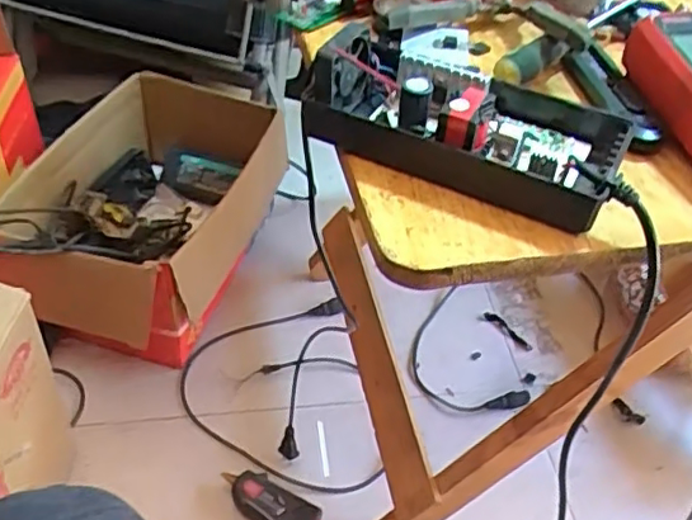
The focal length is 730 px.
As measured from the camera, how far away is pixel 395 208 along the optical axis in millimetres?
404

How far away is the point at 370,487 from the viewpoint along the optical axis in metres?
0.875

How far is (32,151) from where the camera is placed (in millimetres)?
1020

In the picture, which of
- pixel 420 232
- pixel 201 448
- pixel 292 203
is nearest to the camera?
pixel 420 232

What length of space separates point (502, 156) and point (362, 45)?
0.117 metres

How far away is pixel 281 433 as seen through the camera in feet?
2.998

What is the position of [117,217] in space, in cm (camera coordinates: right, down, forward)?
(-33.0, -6.1, 105.1)

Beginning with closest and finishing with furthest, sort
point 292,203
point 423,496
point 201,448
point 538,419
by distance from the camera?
1. point 538,419
2. point 423,496
3. point 201,448
4. point 292,203

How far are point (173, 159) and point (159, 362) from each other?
36.4 cm

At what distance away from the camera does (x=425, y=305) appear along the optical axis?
1075mm

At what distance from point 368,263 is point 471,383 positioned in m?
0.232

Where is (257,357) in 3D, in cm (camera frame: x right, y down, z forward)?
(-12.2, 13.4, 100.0)

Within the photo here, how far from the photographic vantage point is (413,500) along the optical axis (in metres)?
0.758

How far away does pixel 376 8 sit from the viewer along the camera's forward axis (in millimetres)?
547

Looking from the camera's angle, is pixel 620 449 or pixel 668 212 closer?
pixel 668 212

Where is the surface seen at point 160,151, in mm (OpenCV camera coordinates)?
(-313, -183, 1228)

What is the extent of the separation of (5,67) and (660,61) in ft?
2.749

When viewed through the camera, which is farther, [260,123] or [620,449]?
[260,123]

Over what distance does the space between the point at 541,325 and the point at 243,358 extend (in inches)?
17.06

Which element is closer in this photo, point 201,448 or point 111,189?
point 201,448

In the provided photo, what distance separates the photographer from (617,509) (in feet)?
2.868

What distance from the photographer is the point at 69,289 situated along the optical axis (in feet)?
2.746

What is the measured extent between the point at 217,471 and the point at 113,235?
37.3cm
